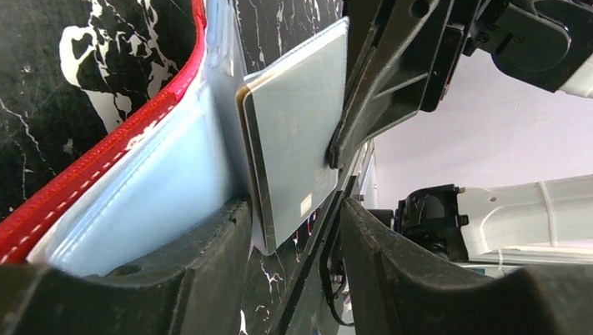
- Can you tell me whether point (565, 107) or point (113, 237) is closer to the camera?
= point (113, 237)
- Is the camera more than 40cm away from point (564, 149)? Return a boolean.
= true
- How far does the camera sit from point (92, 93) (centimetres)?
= 12.5
